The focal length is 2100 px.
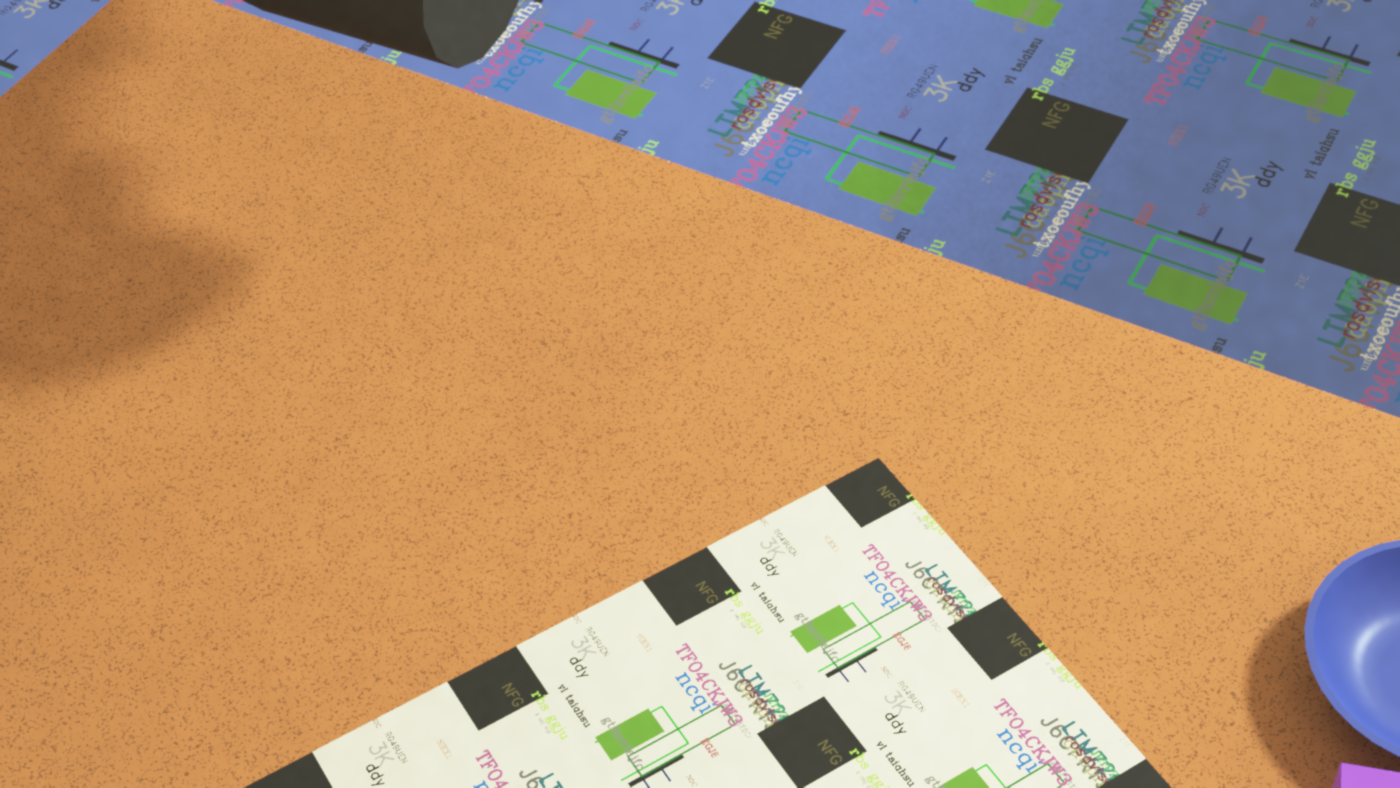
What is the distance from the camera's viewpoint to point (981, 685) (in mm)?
761

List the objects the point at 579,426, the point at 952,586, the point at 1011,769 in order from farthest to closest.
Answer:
the point at 579,426, the point at 952,586, the point at 1011,769

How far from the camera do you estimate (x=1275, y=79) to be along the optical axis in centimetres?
209.9

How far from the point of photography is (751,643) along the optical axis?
77.7 cm

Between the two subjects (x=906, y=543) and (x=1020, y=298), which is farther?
(x=1020, y=298)

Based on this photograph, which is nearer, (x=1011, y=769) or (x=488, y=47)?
(x=1011, y=769)

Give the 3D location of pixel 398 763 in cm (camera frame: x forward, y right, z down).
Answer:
(75.0, -10.8, 13.2)

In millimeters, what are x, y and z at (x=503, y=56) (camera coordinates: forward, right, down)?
(2179, -204, -350)

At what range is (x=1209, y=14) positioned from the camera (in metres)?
2.170

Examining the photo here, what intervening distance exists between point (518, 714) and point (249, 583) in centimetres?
12.4

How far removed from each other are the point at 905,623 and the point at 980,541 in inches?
1.91

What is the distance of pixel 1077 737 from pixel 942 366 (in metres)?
0.182

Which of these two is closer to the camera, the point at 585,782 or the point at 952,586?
the point at 585,782

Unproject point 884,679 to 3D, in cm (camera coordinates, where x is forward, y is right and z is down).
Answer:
(76.4, 6.7, 10.4)

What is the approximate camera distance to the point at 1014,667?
765mm

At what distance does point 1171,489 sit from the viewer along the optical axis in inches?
32.12

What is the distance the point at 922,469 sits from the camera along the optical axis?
2.717ft

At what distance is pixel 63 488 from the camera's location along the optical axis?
842mm

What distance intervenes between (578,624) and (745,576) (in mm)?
66

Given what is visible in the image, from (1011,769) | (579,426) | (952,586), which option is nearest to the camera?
(1011,769)

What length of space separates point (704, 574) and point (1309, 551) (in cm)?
22.9

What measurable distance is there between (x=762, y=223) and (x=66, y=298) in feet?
0.999

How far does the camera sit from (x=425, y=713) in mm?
764
